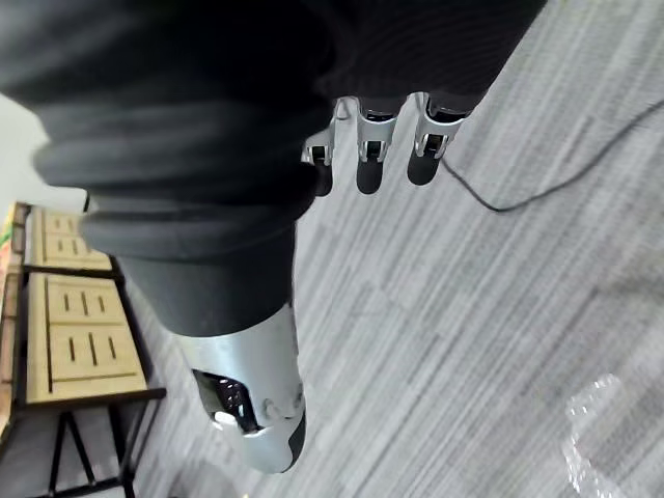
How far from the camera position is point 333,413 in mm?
824

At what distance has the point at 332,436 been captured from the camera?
0.81 metres

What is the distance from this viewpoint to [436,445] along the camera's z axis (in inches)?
24.94

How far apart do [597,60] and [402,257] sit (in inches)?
20.23

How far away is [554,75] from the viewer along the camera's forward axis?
604 millimetres

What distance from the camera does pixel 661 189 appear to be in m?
0.47

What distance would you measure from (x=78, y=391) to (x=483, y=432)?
1630 millimetres

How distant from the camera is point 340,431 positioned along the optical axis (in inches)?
31.43

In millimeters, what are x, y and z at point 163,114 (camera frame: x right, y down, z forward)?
(-24, -22, 46)

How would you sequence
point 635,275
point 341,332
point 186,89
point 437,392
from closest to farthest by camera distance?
point 186,89
point 635,275
point 437,392
point 341,332

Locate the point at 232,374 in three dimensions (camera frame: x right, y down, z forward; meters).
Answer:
(-0.023, 0.029, 0.080)

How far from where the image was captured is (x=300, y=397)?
98 millimetres

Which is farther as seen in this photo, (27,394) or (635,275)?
(27,394)

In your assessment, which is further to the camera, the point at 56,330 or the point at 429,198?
the point at 56,330

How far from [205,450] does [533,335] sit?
1.20 m

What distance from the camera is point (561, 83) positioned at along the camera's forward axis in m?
0.59

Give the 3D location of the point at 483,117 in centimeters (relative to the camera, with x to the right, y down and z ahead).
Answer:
(35.2, -31.5, 69.0)

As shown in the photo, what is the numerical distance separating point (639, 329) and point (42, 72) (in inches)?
26.63

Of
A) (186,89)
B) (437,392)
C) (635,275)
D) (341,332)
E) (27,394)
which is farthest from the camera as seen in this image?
(27,394)

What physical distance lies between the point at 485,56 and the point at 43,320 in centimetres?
219.6

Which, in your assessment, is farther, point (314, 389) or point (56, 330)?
point (56, 330)

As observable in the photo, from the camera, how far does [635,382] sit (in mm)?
455

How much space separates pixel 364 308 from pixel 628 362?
19.64 inches
